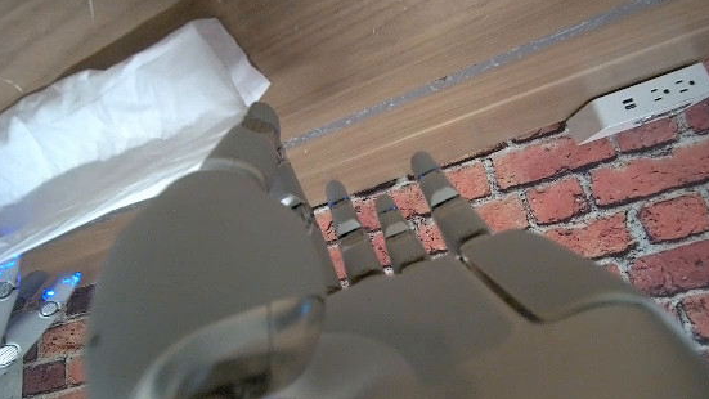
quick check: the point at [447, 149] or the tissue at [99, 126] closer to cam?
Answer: the tissue at [99, 126]
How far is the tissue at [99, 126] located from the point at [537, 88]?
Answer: 41.9 centimeters
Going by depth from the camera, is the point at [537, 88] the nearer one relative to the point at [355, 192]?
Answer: yep
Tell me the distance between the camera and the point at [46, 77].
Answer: 14.4 centimeters
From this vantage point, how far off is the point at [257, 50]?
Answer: 17.9 centimeters
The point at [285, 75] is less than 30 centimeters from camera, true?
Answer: yep
